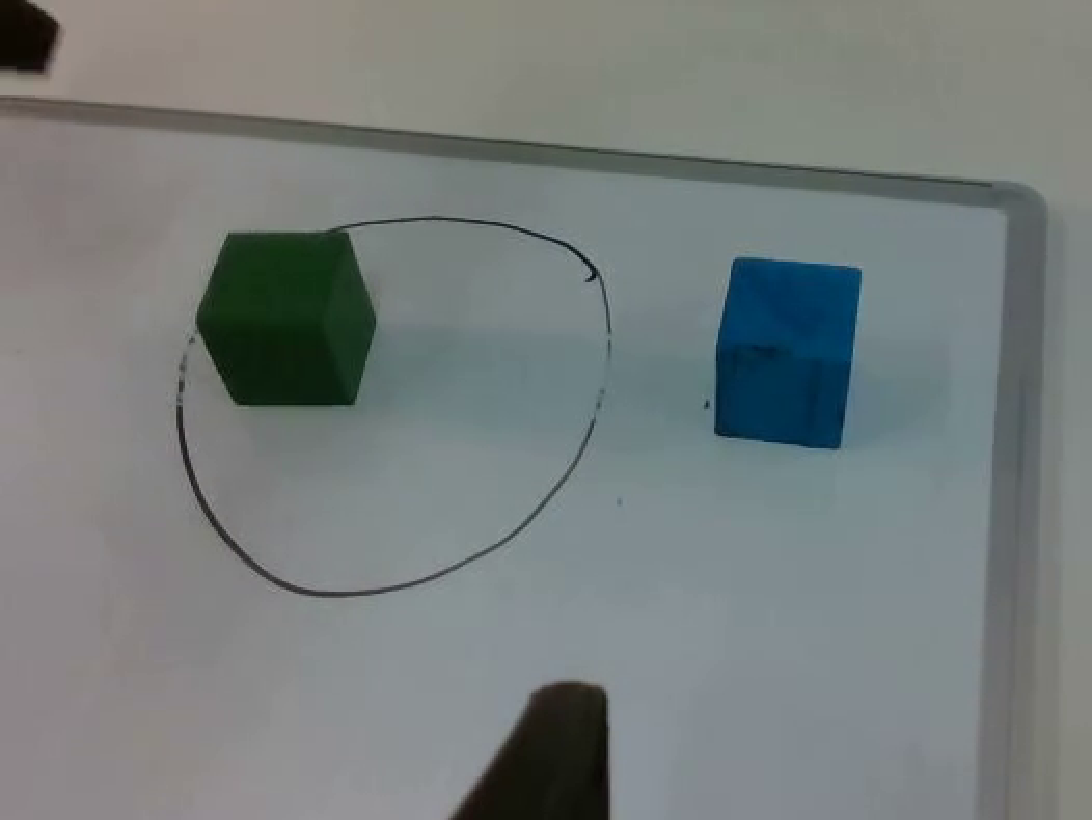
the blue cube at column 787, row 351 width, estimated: 4.8 centimetres.
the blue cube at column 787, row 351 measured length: 6.7 centimetres.
